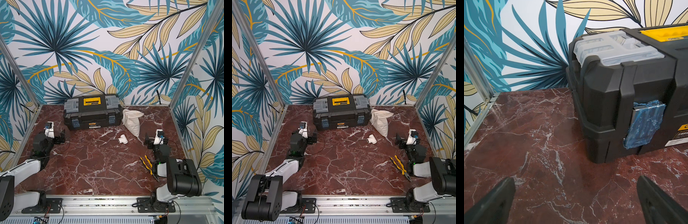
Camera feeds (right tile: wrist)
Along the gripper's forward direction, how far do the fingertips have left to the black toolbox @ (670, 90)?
~9.0 centimetres

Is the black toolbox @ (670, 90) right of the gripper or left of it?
right

